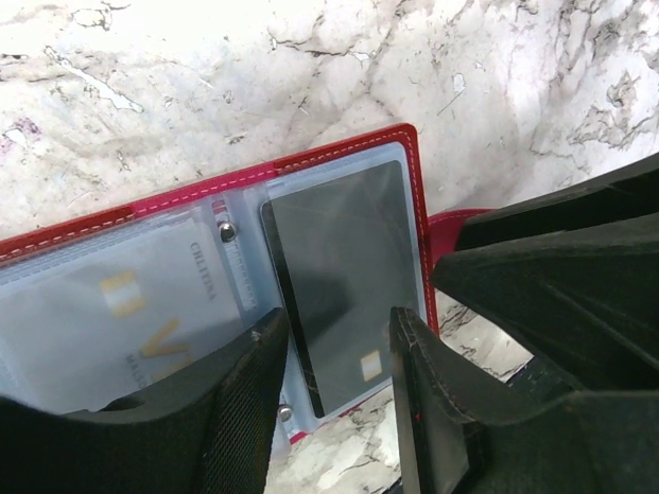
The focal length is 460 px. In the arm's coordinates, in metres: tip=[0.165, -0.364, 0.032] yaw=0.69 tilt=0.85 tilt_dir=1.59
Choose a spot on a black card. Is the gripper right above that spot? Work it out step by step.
Black card: at (347, 265)
Where the gripper would land: (320, 307)
Gap right in the image ~ 0.011 m
Gap up in the image ~ 0.013 m
Image right, in the arm's axes = (cos(yaw), sin(yaw)) = (cos(0.69), sin(0.69)) = (0.771, 0.637)
Image up, in the arm's axes = (-sin(yaw), cos(yaw)) = (-0.637, 0.771)
Move = gap right * image right + gap up * image up = 0.011 * (0.771, 0.637) + 0.013 * (-0.637, 0.771) = (0.000, 0.017) m
New position = tip + move = (0.165, -0.364) + (0.000, 0.017) = (0.165, -0.347) m
Distance to move = sqrt(0.000**2 + 0.017**2) = 0.017 m
Lined up (within 0.02 m)? 0.017 < 0.02, so yes
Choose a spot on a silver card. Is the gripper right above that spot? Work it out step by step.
Silver card: at (108, 318)
Where the gripper would land: (320, 307)
Gap right in the image ~ -0.064 m
Gap up in the image ~ 0.010 m (measured in the arm's xy plane; from this camera angle, the point appears below the landing spot)
Image right, in the arm's axes = (cos(yaw), sin(yaw)) = (cos(0.69), sin(0.69)) = (0.771, 0.637)
Image up, in the arm's axes = (-sin(yaw), cos(yaw)) = (-0.637, 0.771)
Move = gap right * image right + gap up * image up = -0.064 * (0.771, 0.637) + 0.010 * (-0.637, 0.771) = (-0.056, -0.033) m
New position = tip + move = (0.165, -0.364) + (-0.056, -0.033) = (0.109, -0.397) m
Distance to move = sqrt((-0.056)**2 + (-0.033)**2) = 0.065 m
Lined up (within 0.02 m)? 0.065 >= 0.02, so no
